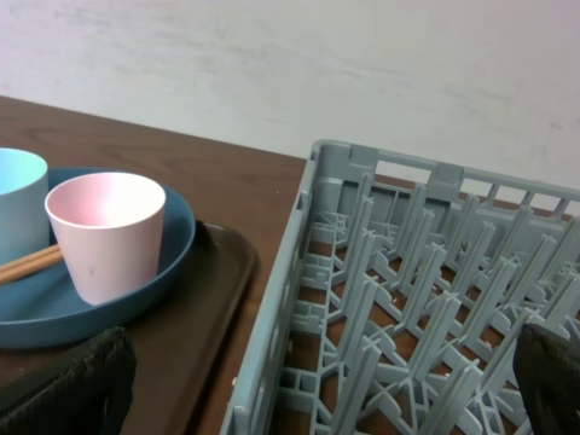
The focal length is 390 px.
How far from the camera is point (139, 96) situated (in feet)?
1.986

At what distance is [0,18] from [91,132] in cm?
20.4

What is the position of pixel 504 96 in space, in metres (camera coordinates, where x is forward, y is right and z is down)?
(0.516, 0.295, -0.167)

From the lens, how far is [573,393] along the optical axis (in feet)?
0.234

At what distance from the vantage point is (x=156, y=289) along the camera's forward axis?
0.284 m

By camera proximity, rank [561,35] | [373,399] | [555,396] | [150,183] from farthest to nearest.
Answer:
[561,35] → [150,183] → [373,399] → [555,396]

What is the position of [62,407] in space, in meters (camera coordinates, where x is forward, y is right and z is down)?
(0.073, -0.041, 0.034)

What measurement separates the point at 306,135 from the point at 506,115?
28.7 centimetres

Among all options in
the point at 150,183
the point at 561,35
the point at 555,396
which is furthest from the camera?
the point at 561,35

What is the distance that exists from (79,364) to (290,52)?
1.727 feet

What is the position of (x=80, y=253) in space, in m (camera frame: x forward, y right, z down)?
(0.265, -0.137, 0.023)

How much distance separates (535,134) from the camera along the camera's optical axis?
0.533 metres

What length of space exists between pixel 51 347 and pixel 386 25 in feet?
1.626

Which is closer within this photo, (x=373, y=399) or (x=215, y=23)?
(x=373, y=399)

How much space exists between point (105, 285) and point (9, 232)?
74 millimetres

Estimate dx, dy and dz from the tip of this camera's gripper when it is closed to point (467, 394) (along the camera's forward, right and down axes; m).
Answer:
(0.100, 0.085, 0.056)

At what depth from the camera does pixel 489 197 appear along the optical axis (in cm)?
39.3

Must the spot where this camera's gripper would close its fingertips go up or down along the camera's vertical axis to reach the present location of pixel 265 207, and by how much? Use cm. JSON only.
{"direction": "up", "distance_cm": 4.7}

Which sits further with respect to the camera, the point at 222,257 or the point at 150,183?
the point at 222,257

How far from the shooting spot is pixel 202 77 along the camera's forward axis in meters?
0.575

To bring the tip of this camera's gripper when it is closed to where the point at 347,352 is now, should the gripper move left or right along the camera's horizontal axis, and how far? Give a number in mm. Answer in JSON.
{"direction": "right", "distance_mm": 34}

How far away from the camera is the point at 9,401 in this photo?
0.064 m

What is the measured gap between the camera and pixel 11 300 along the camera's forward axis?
297mm

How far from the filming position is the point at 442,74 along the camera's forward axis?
51.6 cm

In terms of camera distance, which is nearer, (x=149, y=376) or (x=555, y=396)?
(x=555, y=396)

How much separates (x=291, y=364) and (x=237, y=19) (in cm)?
45.1

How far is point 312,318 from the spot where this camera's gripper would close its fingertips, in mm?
214
